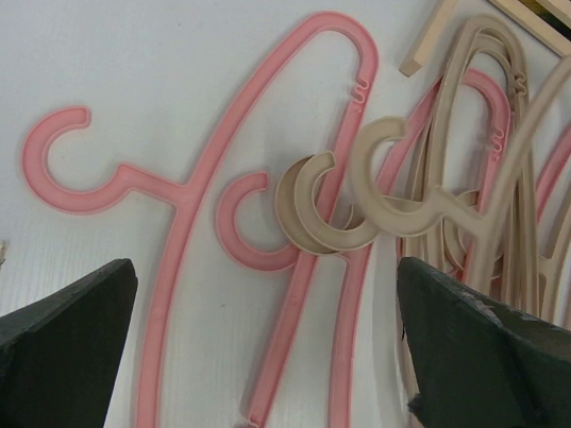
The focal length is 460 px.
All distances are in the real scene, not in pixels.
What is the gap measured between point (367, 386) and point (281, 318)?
0.293 feet

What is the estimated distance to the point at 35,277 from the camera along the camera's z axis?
0.304 meters

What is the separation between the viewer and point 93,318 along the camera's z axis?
111mm

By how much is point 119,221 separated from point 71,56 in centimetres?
13.0

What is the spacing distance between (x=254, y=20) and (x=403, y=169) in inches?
7.13

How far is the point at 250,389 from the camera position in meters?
0.336

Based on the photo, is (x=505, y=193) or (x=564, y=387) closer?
(x=564, y=387)

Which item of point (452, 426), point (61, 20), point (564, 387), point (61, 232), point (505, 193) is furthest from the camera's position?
point (505, 193)

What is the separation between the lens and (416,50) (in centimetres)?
41.5

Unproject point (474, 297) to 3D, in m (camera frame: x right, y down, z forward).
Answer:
(0.043, 0.019, 0.106)

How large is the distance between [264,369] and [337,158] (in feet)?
0.582

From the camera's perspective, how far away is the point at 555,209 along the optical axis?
45.1 centimetres

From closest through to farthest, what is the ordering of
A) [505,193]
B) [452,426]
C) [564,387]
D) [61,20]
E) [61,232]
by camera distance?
[564,387] → [452,426] → [61,232] → [61,20] → [505,193]

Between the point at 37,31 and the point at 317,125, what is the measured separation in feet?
0.744

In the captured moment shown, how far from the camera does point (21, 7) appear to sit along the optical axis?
33.1cm

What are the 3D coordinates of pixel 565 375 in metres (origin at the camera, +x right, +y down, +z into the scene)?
(0.039, 0.023, 0.065)

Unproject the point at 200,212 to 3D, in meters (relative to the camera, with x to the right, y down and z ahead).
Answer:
(-0.065, -0.001, 0.346)

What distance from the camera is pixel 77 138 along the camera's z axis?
32.7 cm

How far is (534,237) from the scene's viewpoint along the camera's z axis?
41.8cm

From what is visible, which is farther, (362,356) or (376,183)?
(376,183)

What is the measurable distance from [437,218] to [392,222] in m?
0.048

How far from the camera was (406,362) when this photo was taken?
0.373 meters

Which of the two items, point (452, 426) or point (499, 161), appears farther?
point (499, 161)
